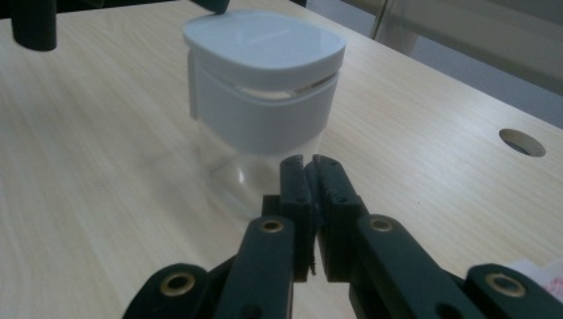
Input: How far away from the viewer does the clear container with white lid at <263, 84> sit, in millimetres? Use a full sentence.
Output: Looking through the camera, the clear container with white lid at <263, 84> is about 139 mm away.
